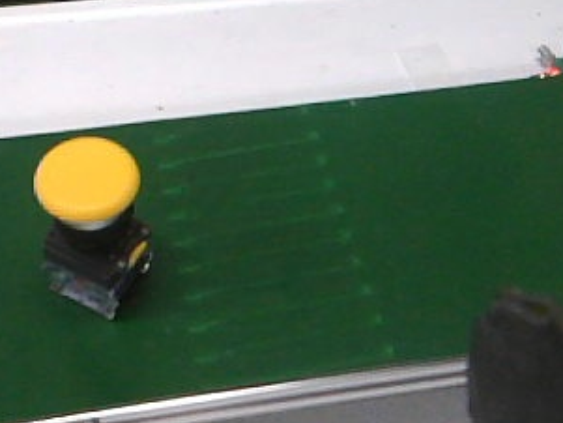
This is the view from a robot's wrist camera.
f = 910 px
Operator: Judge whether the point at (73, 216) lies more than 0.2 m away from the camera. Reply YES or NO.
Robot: YES.
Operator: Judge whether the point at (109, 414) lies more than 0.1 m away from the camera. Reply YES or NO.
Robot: YES.
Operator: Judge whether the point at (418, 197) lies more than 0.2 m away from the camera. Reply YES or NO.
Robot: YES.
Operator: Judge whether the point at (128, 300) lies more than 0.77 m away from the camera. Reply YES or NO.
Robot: NO.
